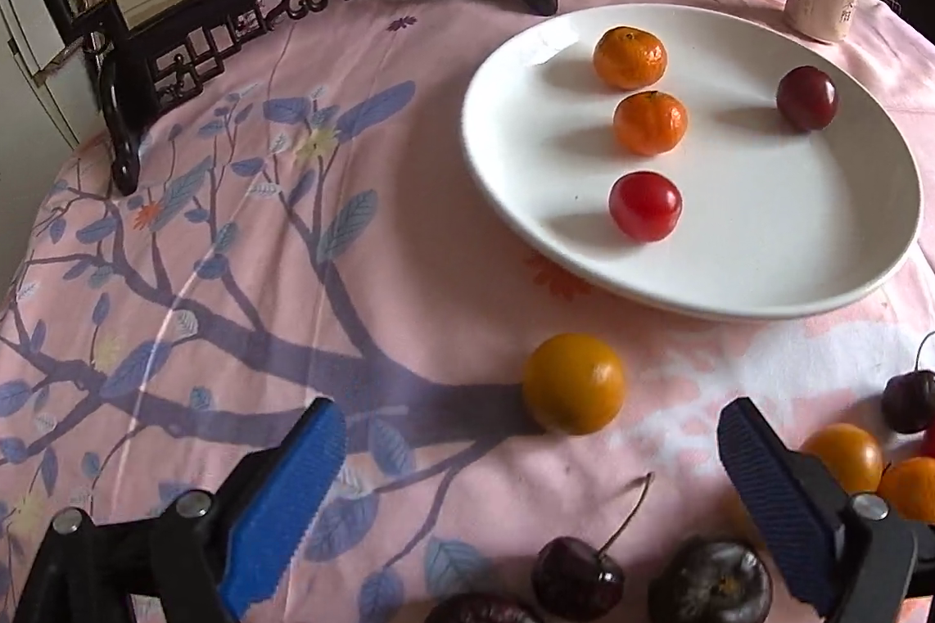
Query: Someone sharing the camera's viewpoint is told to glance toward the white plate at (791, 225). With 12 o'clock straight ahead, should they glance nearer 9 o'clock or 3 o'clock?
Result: 3 o'clock
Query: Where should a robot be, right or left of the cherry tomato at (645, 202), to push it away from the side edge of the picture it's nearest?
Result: right
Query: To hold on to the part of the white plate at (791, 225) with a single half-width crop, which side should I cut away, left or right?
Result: left
